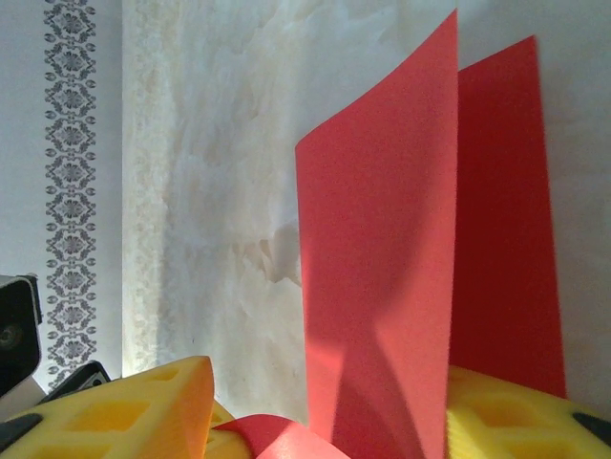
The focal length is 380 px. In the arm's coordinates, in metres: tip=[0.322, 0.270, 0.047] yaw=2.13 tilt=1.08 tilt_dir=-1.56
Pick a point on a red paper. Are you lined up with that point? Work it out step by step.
Red paper: at (506, 315)
Spot straight below the gripper: (407, 352)
Error right in the image ≈ 0.031 m
Error up in the image ≈ 0.015 m
Image right, in the arm's axes = (cos(yaw), sin(yaw)) = (cos(2.13), sin(2.13)) = (-0.531, 0.848)
Image up, in the arm's axes = (-sin(yaw), cos(yaw)) = (-0.848, -0.531)
Move = error right × image right + error up × image up = 0.031 × (-0.531, 0.848) + 0.015 × (-0.848, -0.531) = (-0.029, 0.018) m
Goal = tip + move = (0.322, 0.270) + (-0.029, 0.018) = (0.293, 0.288) m
Distance to move = √((-0.029)² + 0.018²) = 0.034 m
Lined up (within 0.02 m)? 0.034 ≥ 0.02, so no
